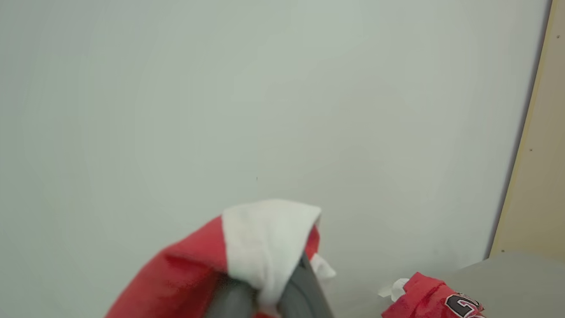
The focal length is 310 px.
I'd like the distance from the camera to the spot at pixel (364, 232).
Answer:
95 cm, roughly.
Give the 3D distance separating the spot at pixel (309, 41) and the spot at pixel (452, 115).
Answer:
65 cm or so.
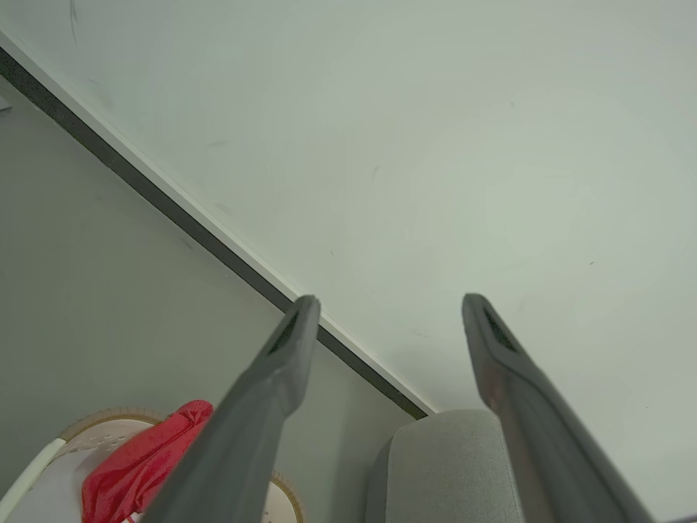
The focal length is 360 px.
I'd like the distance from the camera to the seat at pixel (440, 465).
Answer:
57 cm, roughly.
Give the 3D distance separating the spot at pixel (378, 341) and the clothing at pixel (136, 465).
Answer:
56 cm or so.
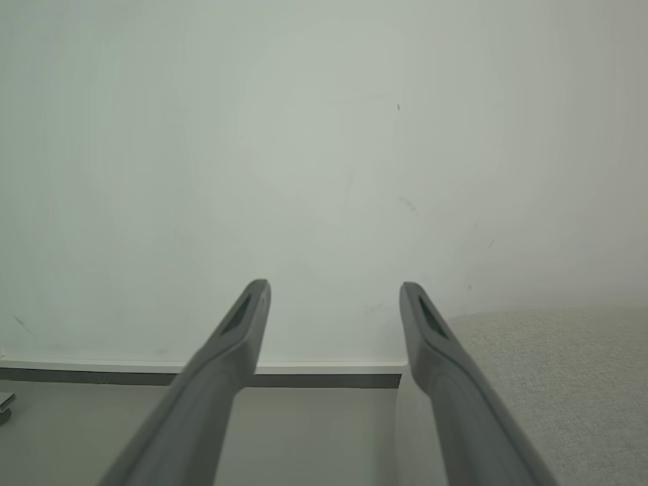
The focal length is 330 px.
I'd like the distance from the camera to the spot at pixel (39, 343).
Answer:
79 cm, roughly.
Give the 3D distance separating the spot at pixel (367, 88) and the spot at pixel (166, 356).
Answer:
71 cm or so.
